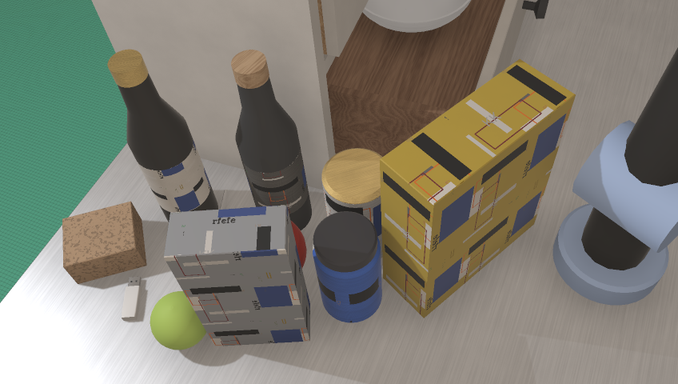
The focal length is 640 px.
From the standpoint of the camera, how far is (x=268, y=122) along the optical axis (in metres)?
0.58

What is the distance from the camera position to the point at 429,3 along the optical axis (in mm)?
894

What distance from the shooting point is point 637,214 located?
1.754ft

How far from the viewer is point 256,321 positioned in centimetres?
59.9

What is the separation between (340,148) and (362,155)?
0.10m

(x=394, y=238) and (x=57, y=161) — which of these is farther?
(x=57, y=161)

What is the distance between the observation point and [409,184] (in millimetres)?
498

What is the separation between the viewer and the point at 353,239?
56.8 centimetres

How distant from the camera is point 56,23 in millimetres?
2255

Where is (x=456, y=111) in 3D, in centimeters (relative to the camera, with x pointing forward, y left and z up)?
(53.7, -9.8, 6.7)

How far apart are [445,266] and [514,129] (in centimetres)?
14.4

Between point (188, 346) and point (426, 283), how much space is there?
236 millimetres

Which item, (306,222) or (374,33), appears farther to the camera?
(374,33)

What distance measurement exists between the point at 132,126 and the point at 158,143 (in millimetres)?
28

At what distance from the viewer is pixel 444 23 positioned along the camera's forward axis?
82.7cm

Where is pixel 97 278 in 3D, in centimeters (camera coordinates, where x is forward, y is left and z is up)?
(69.9, 26.2, -9.4)
